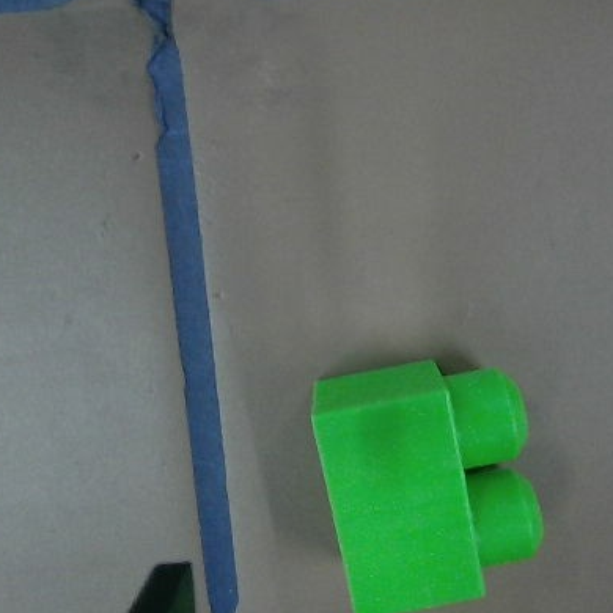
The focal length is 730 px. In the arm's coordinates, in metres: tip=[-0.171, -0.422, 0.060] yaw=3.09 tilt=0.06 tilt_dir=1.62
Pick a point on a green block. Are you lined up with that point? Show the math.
Green block: pixel (411, 503)
Going straight down, the gripper lands at: (402, 508)
Offset right in the picture ≈ 0.002 m
Offset up in the picture ≈ 0.001 m
Picture right, in the arm's axes = (cos(yaw), sin(yaw)) = (cos(3.09), sin(3.09)) = (-0.999, 0.052)
Picture up, in the arm's axes = (-sin(yaw), cos(yaw)) = (-0.052, -0.999)
Move = offset right * picture right + offset up * picture up = 0.002 * (-0.999, 0.052) + 0.001 * (-0.052, -0.999) = (-0.002, -0.001) m
Target = tip + move = (-0.171, -0.422) + (-0.002, -0.001) = (-0.173, -0.423) m
Distance to move = sqrt((-0.002)^2 + (-0.001)^2) = 0.002 m
Lined up (within 0.02 m)? 0.002 < 0.02, so yes
